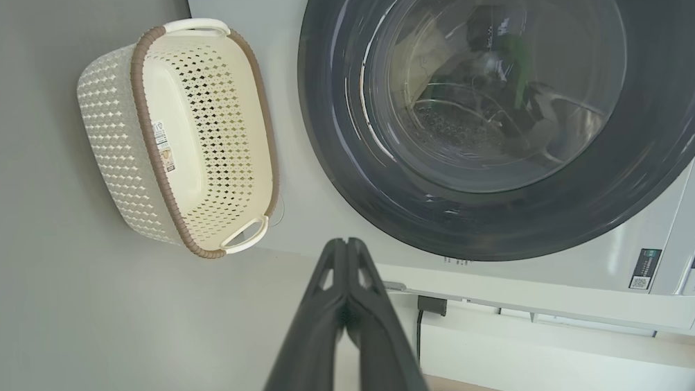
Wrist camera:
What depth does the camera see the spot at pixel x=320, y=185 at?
Relative to the camera, the spot at pixel x=320, y=185 sits at a depth of 21.4 in.
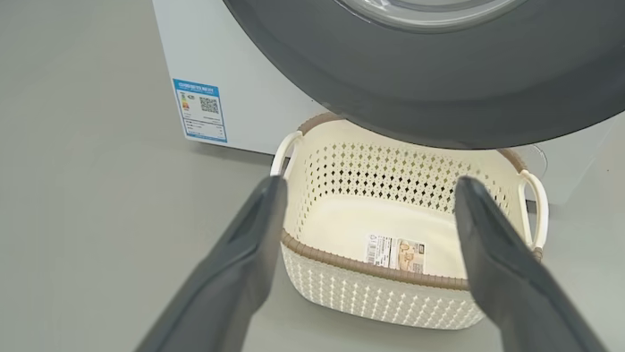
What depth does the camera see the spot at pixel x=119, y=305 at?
Relative to the camera, the spot at pixel x=119, y=305 sits at a depth of 21.7 in.
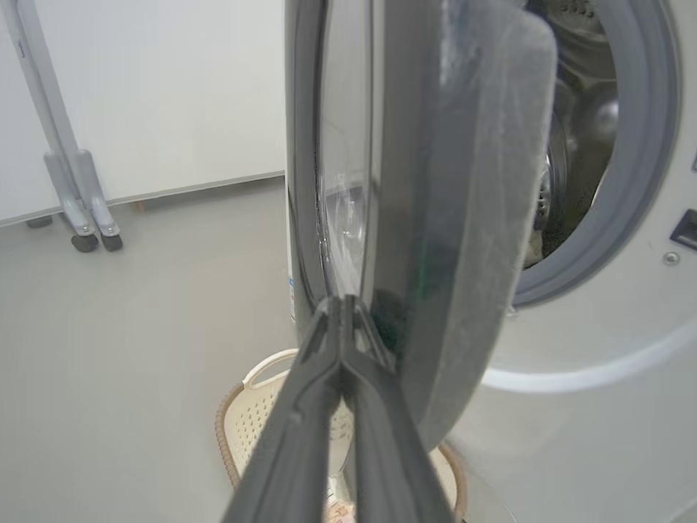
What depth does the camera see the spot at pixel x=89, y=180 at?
Relative to the camera, the spot at pixel x=89, y=180 sits at a depth of 39.9 in.
